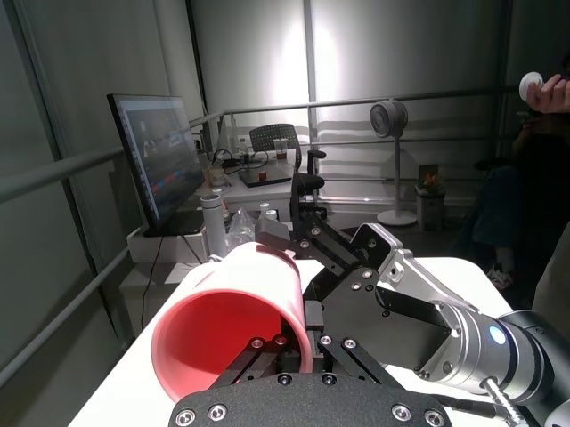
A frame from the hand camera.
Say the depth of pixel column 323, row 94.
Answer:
It's roughly 317.6 cm from the lens.
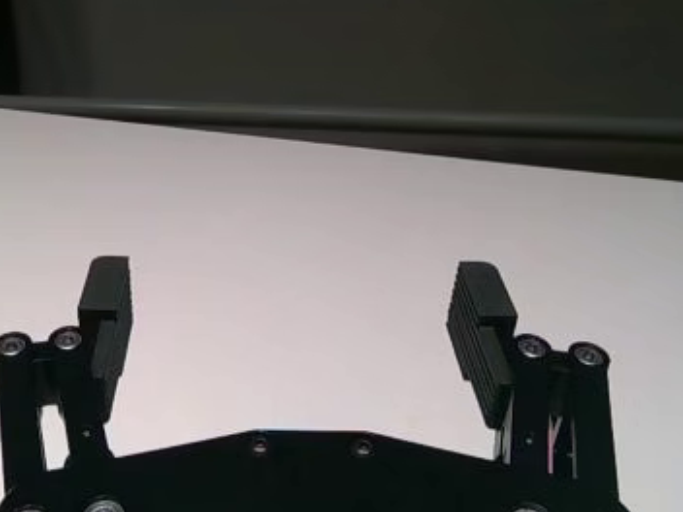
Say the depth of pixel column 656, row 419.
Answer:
It's roughly 30.5 cm from the lens.
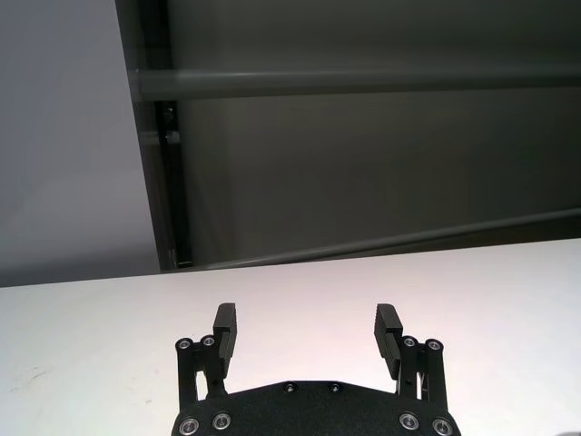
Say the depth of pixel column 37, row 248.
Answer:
It's roughly 45.4 cm from the lens.
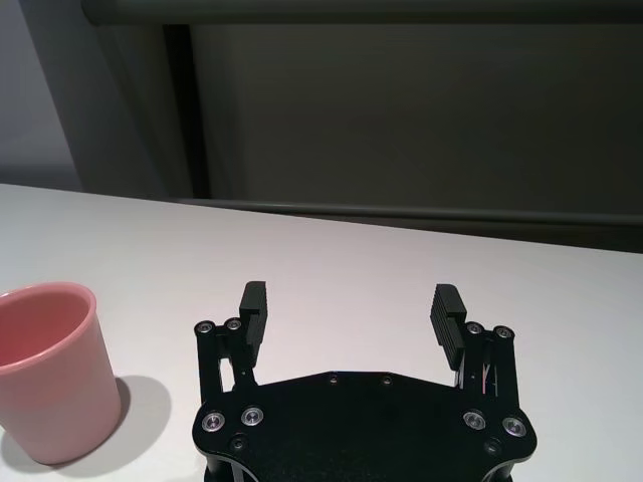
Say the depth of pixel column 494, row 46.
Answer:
It's roughly 78.0 cm from the lens.
